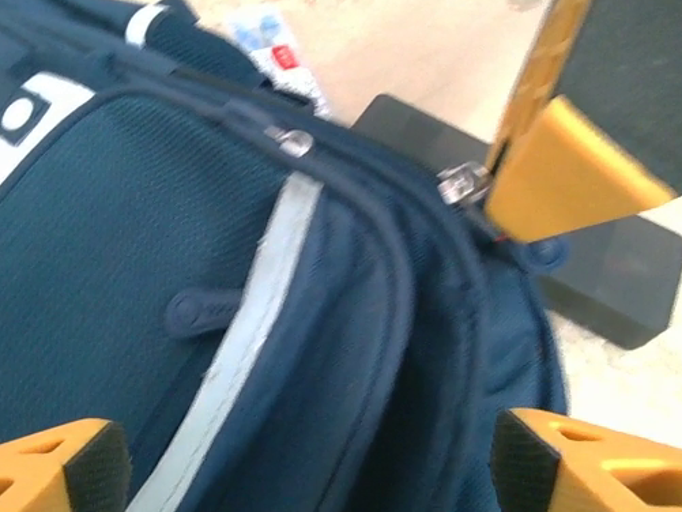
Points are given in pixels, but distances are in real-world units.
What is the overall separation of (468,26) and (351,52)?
0.332 feet

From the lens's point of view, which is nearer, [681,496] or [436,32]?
[681,496]

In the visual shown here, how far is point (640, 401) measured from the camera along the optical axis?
28.3cm

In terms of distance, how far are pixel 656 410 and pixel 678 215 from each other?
0.439 ft

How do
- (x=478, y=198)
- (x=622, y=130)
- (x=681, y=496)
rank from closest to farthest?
(x=681, y=496) < (x=622, y=130) < (x=478, y=198)

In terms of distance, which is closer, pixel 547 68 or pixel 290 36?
pixel 547 68

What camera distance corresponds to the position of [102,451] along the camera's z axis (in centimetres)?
8.3

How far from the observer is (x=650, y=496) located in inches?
3.01

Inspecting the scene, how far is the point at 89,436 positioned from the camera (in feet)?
0.263

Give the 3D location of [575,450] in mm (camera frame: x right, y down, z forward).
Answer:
(32, 27, 76)

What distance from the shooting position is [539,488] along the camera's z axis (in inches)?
3.16

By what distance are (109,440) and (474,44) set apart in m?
0.398

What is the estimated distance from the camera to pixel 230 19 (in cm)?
38.8

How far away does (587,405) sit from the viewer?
10.97 inches

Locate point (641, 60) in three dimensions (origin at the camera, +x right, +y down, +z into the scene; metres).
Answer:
(0.065, -0.042, 0.118)

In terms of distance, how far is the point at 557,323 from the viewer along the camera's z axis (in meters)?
0.299

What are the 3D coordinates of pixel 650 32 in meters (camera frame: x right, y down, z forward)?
(0.066, -0.048, 0.116)

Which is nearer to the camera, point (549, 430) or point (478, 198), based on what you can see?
point (549, 430)

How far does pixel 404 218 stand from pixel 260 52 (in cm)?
26.0

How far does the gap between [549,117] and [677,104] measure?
0.085 ft

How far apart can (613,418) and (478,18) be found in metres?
0.307

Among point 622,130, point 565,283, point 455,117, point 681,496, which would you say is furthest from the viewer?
point 455,117

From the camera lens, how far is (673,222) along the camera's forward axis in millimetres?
345
